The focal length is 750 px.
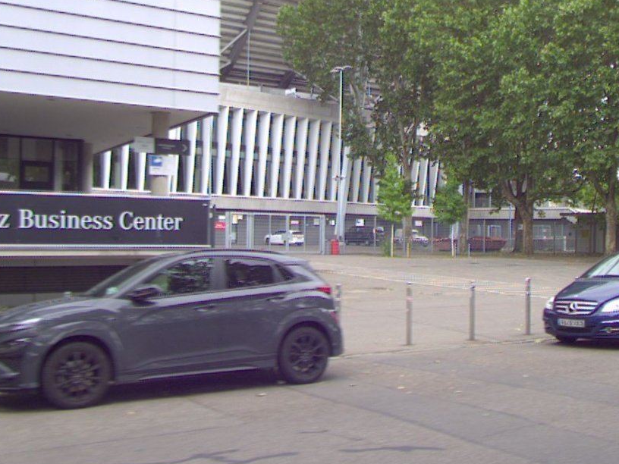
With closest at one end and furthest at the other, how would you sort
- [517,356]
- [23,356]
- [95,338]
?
1. [23,356]
2. [95,338]
3. [517,356]

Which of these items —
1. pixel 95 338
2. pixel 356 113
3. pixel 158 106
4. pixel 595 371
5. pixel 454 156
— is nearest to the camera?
pixel 95 338

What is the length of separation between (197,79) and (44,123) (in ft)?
19.3

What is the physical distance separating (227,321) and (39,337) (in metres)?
1.97

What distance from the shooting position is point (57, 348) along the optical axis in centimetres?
750

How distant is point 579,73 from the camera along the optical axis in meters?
43.9

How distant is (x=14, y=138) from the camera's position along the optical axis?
936 inches

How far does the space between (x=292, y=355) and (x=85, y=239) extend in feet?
26.8

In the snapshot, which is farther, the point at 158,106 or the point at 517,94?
the point at 517,94

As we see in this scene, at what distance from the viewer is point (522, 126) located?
151 feet

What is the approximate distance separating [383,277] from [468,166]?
114ft

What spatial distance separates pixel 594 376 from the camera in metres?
8.31

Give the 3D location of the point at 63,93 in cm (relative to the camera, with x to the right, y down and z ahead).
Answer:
(-511, -277, 1561)

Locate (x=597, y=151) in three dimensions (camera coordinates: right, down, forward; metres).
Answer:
(16.58, -4.46, 42.67)

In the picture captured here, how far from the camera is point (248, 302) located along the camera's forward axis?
27.9ft

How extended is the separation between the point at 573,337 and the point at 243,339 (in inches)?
260

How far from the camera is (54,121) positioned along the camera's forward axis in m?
19.7

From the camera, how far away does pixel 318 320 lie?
29.3 feet

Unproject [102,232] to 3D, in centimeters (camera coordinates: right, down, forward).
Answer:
(-434, 1, 1569)

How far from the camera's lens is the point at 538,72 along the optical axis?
4695cm

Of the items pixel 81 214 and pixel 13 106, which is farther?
pixel 13 106

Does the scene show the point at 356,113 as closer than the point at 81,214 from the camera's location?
No

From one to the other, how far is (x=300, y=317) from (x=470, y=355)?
2.82 meters
